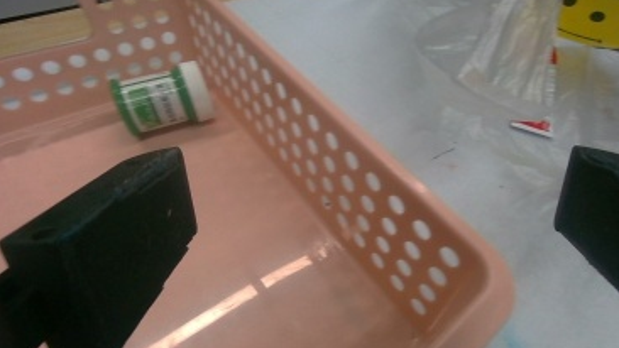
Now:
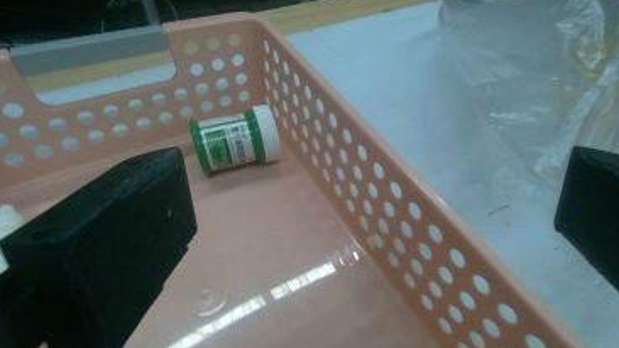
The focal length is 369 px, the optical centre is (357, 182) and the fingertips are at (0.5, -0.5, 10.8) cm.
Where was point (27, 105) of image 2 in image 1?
out of view
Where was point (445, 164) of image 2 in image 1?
[389, 113]
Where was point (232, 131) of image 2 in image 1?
[156, 89]
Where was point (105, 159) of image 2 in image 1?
[25, 129]
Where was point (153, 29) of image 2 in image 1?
out of view
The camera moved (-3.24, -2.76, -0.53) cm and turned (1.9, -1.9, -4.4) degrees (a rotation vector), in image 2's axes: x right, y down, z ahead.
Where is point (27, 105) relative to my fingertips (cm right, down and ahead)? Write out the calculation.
Match in image 1: out of view, so can't triangulate
Depth by eye ≈ 21.5 cm
Right of the camera ≈ -19.4 cm
Down from the camera ≈ -4.6 cm
Offset = (right, down, depth) − fingertips = (-19.4, -4.6, 21.5) − (0.5, -0.5, 10.8) = (-19.9, -4.1, 10.7) cm
Would closing now pinch that exact spot? no
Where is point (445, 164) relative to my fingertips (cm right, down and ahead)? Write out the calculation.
Match in image 1: (389, 113)
Lens distortion: small
Corrected for the turn = (389, 113) rotated by (-1.9, 1.9, 4.4) degrees = (406, 128)
Parallax in x = 406 − 445 = -39 px
Pixels from centre = 406 − 357 = 49 px
Depth = (focal length × move right − pixels from centre × move ahead) / parallax = (369 × (-3.24) − 49 × (-0.53)) / (-39) = (-1195.56 − (-25.97)) / (-39) = -1169.59 / (-39) = 30.0 cm
Right of the camera = (x − centre x) × depth / focal length = (445 − 357) × 30.0 / 369 = 7.2 cm
Down from the camera = (y − centre y) × depth / focal length = (164 − 182) × 30.0 / 369 = -1.5 cm
Offset = (right, down, depth) − fingertips = (7.2, -1.5, 30.0) − (0.5, -0.5, 10.8) = (6.7, -1.0, 19.2) cm
Would closing now pinch that exact spot? no
